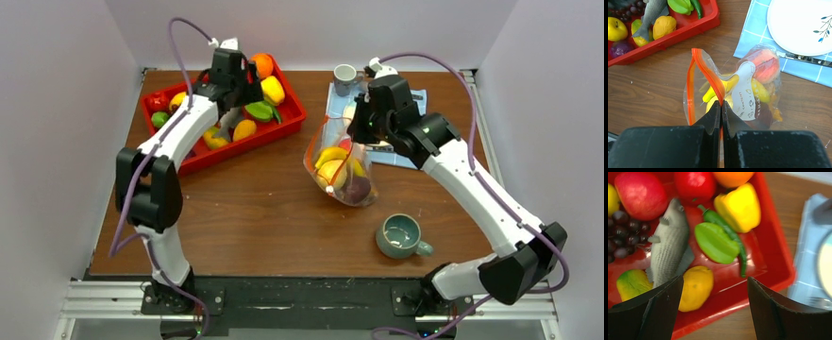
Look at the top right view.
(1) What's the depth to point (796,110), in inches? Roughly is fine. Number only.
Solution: 14
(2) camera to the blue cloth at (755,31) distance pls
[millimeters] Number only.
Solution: 382
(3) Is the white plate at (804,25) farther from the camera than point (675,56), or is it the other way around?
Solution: point (675,56)
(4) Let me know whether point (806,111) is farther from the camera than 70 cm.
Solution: no
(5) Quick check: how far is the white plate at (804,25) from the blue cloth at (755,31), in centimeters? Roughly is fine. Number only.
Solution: 12
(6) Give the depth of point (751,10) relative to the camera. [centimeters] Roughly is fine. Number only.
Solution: 38
